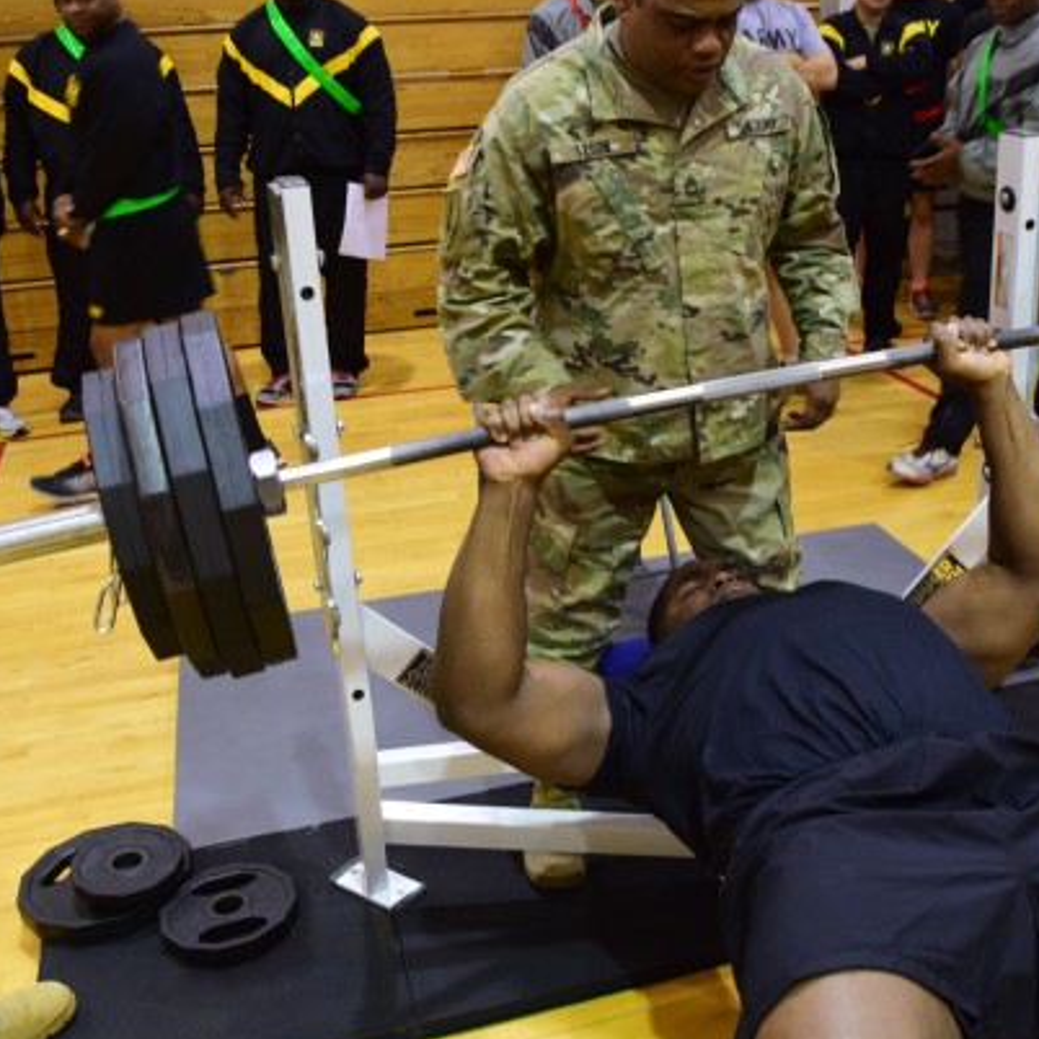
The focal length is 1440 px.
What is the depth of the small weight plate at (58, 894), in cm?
247.5
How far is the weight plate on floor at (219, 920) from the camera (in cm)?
245.1
